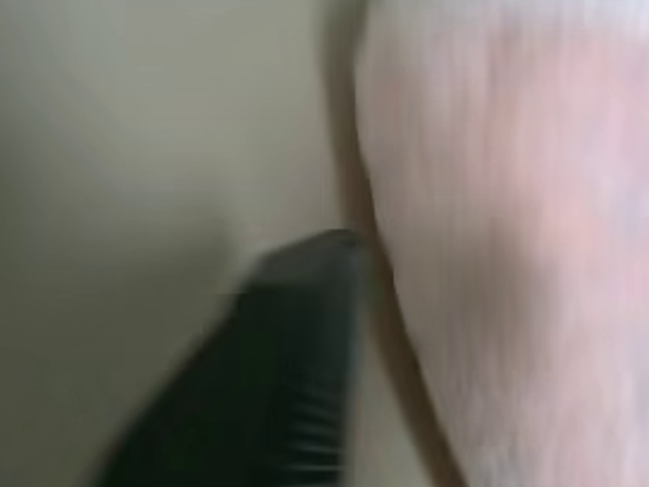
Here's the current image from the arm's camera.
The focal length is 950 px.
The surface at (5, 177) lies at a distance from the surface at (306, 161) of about 4.8 centimetres.
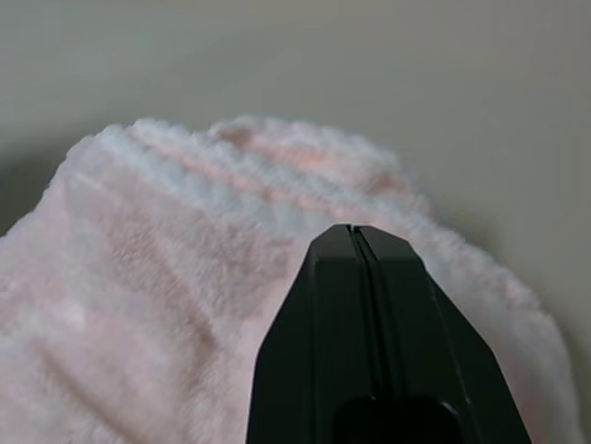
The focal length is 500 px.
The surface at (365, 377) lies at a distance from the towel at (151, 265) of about 8.0 centimetres.
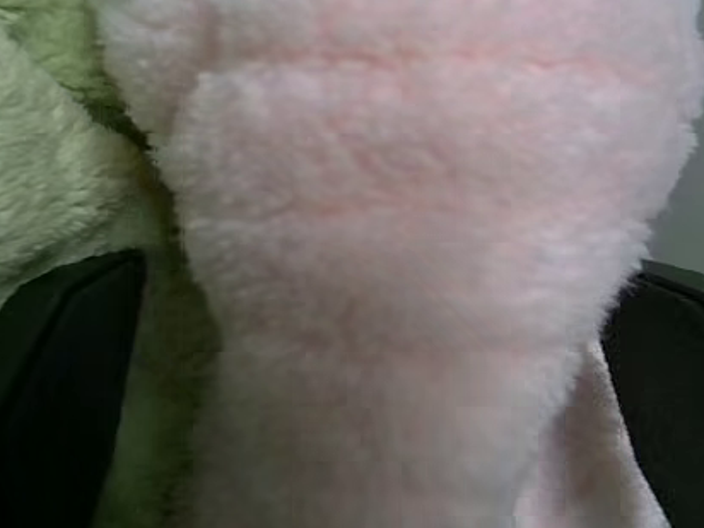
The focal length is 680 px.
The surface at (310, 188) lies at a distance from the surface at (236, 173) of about 0.8 centimetres.
